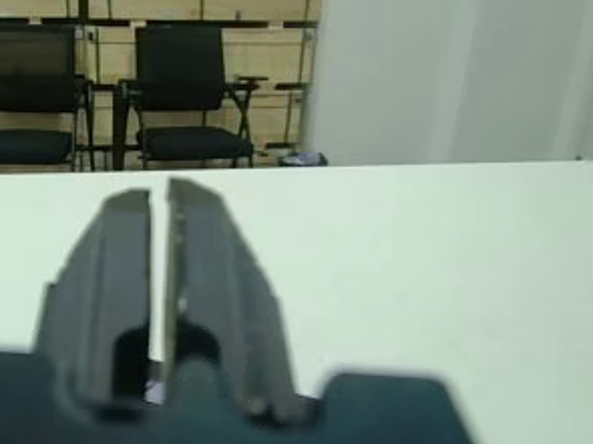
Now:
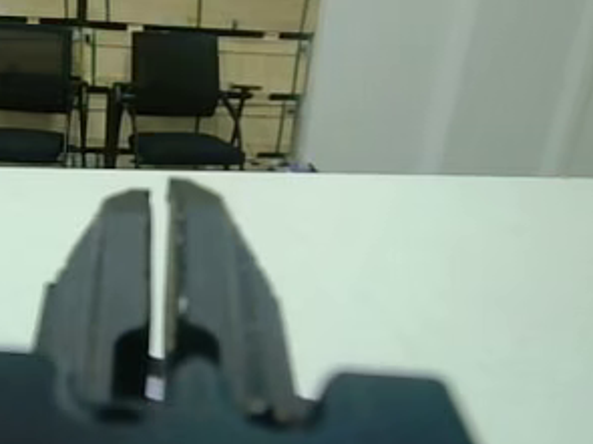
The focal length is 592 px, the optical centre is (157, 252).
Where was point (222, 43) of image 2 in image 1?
[226, 35]
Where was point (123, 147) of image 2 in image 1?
[131, 144]
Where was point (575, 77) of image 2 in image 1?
[585, 54]
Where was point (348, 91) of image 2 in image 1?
[355, 78]
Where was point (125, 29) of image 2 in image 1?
[128, 25]
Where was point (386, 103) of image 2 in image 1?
[394, 88]
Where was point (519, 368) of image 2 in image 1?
[570, 365]
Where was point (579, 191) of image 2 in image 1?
out of view
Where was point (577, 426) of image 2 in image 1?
out of view
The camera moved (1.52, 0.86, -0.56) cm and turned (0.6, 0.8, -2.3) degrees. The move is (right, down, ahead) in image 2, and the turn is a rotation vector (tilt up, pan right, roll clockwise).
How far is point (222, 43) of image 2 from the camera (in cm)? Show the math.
Match in image 1: (226, 35)
Lens distortion: small
With the camera's turn undone = (226, 35) rotated by (-0.6, -0.8, 2.3) degrees = (226, 45)
Disparity in x = 226 - 222 = 4 px, too small to triangulate
Depth by eye ≈ 264.8 cm
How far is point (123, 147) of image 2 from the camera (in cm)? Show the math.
Match in image 1: (131, 144)
Lens distortion: small
With the camera's turn undone = (131, 144) rotated by (-0.6, -0.8, 2.3) degrees = (127, 149)
Disparity in x = 127 - 123 = 4 px, too small to triangulate
Depth by eye ≈ 265.2 cm
